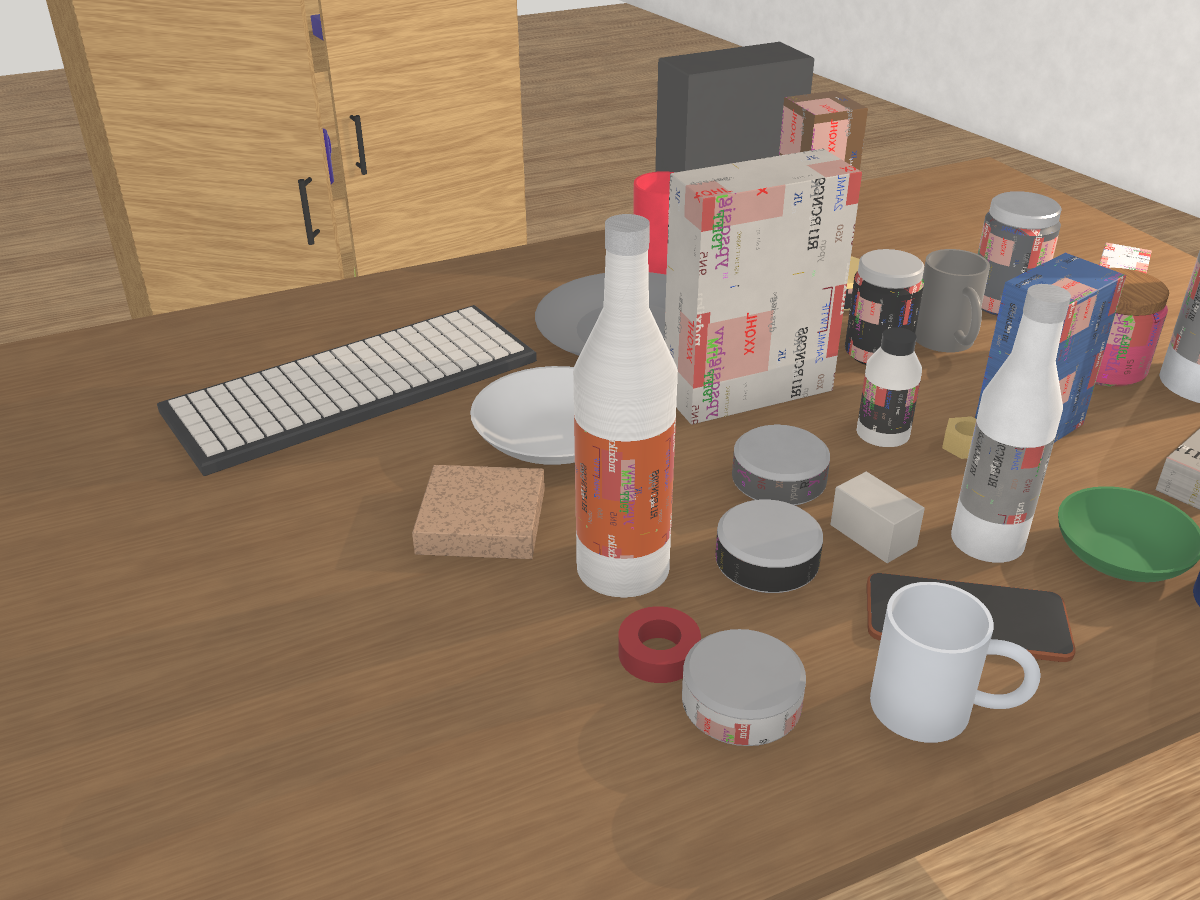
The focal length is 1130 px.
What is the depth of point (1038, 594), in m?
0.89
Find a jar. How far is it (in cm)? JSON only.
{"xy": [1016, 239], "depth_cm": 122.2}
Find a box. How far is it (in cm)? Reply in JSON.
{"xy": [877, 516], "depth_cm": 92.0}
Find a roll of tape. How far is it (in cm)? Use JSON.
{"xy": [651, 628], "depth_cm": 85.5}
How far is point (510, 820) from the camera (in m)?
0.73
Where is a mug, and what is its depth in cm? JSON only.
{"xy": [951, 300], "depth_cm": 118.1}
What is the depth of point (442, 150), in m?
2.28
